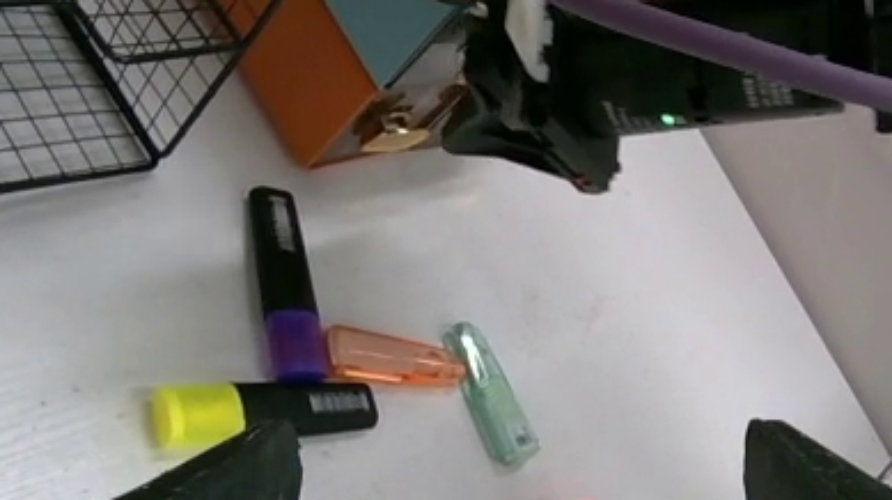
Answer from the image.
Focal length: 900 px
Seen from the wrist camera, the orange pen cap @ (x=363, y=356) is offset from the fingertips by 85 mm left.
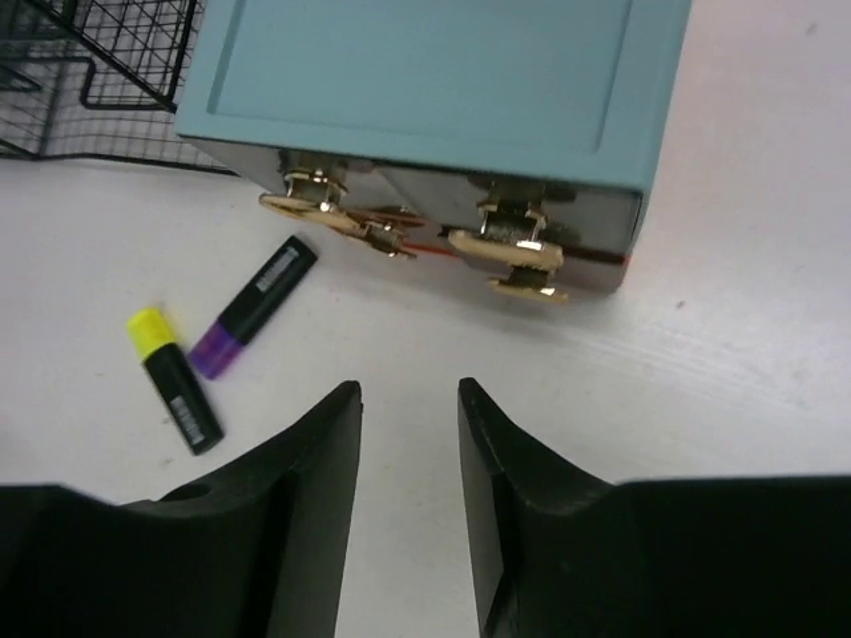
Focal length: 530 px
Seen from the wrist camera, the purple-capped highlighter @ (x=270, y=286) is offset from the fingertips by 91 mm left.
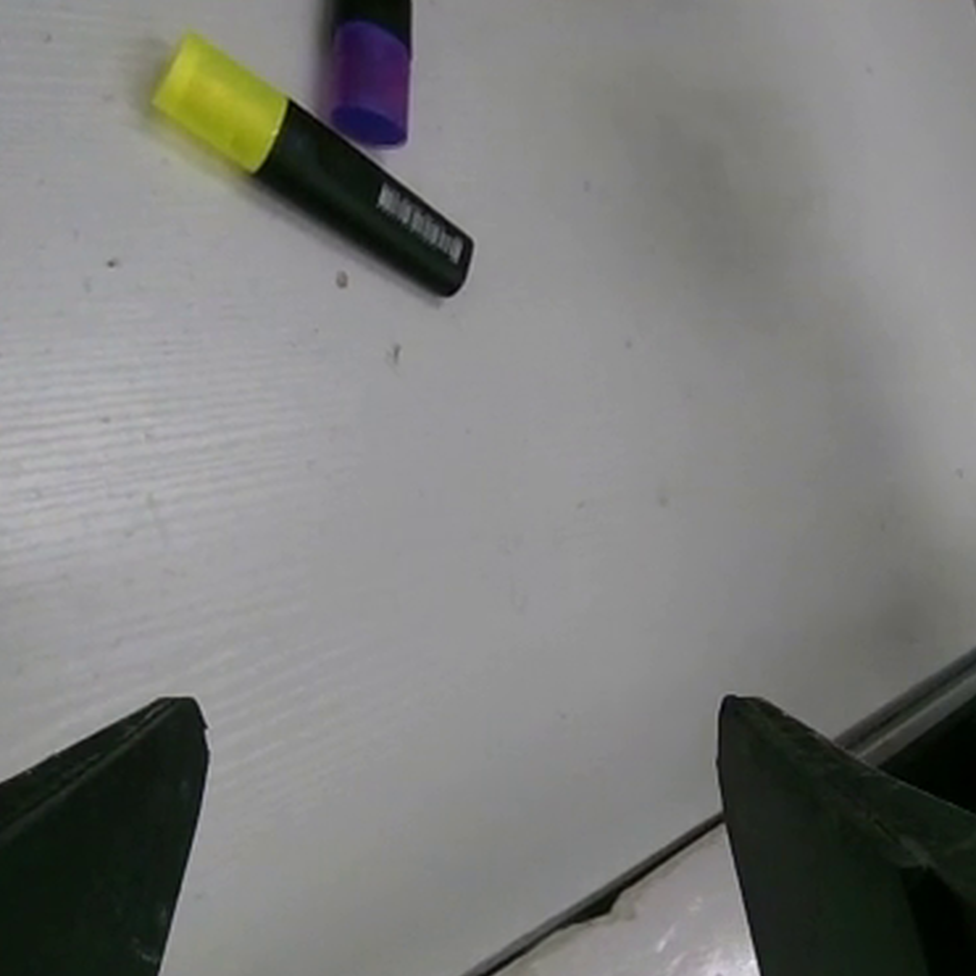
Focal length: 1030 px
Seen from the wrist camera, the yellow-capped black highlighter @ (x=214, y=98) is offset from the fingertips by 70 mm left.
